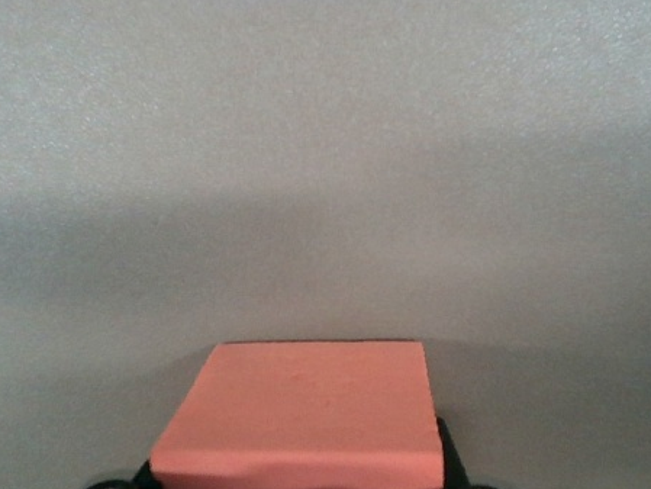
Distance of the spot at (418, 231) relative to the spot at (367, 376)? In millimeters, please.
45 mm

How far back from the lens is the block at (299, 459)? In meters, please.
0.112 m

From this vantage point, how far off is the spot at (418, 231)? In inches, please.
6.4 in

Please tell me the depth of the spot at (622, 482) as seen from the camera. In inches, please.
6.8 in

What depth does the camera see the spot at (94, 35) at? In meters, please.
0.159 m

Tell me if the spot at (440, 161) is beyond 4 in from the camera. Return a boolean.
true

